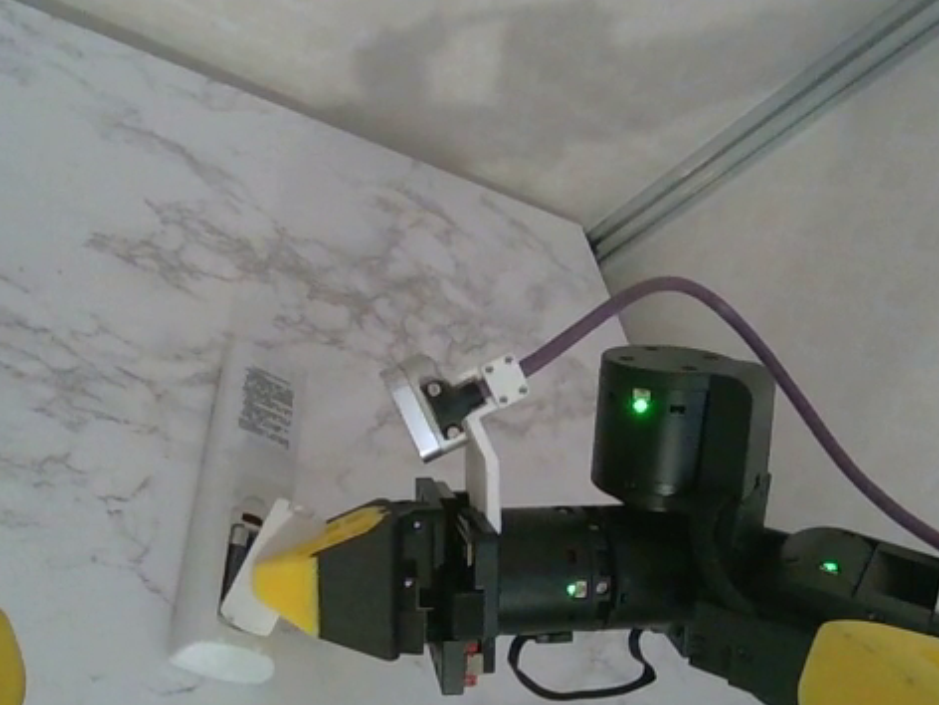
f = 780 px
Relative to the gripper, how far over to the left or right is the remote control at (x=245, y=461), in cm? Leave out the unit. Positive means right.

-8.7

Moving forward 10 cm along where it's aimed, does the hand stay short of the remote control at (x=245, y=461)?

Yes.

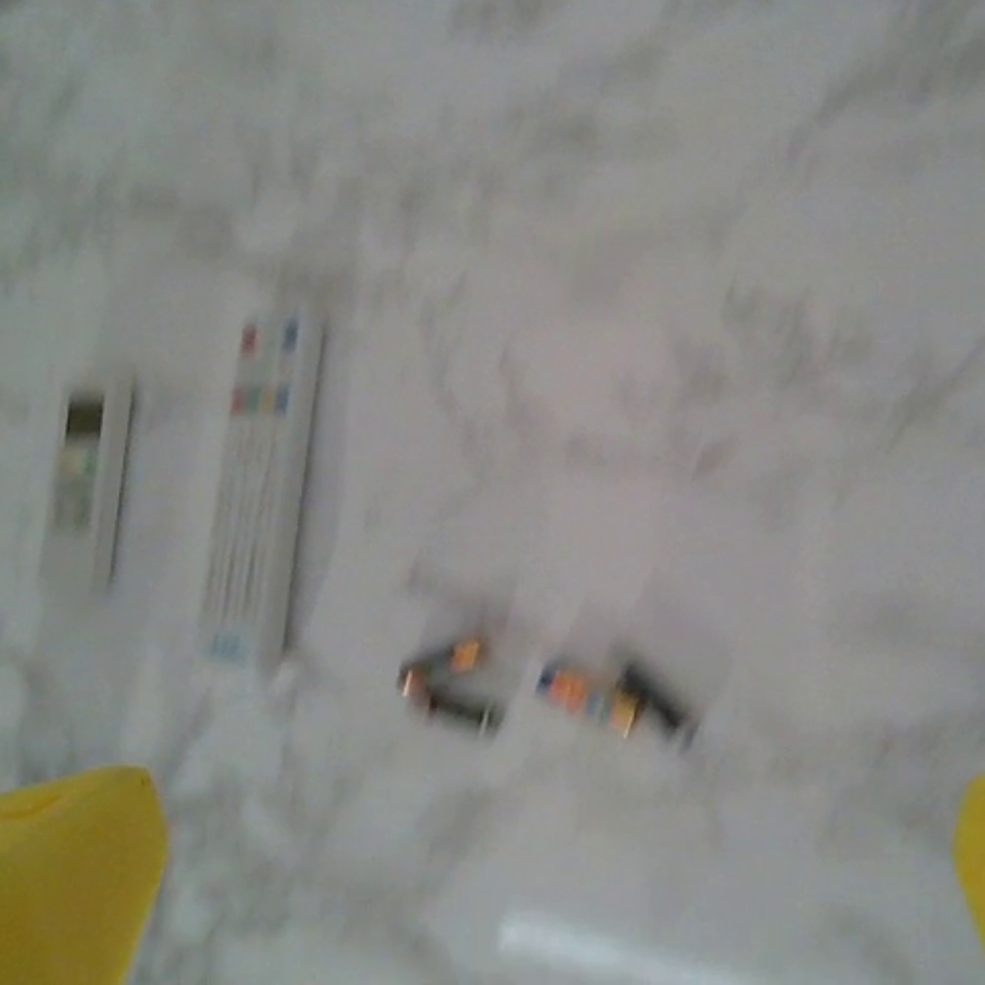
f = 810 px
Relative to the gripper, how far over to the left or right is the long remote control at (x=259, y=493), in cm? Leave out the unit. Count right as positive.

-15.3

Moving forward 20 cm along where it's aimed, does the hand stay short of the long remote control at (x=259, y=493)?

Yes.

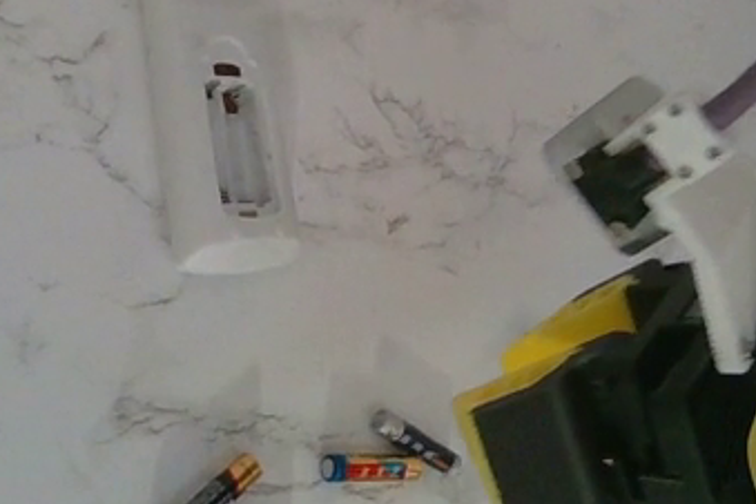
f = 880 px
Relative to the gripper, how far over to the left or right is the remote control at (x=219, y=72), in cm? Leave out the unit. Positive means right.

-3.8

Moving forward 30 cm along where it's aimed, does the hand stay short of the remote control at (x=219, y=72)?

No.

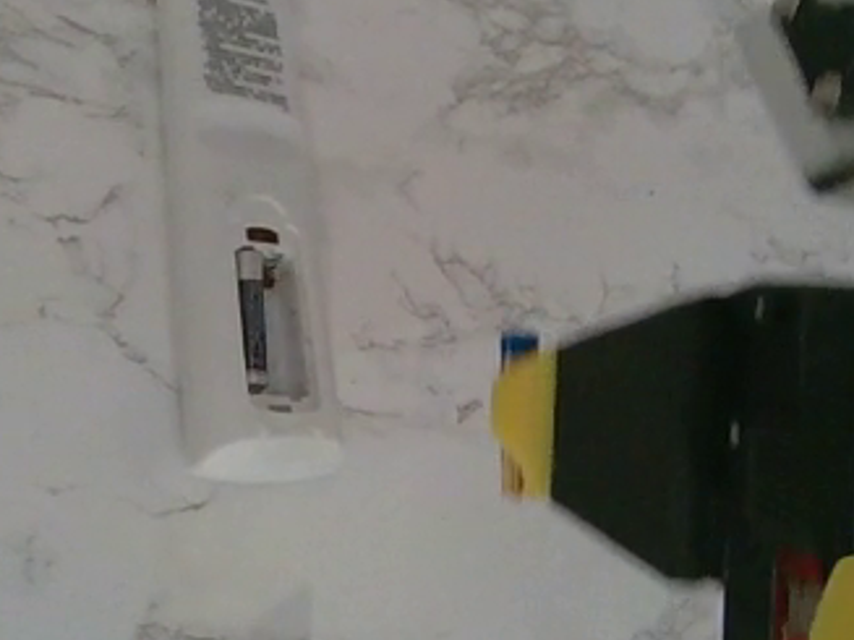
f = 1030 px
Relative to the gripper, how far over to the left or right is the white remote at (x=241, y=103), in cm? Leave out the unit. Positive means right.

-2.2

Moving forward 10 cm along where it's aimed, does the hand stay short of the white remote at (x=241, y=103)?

Yes.

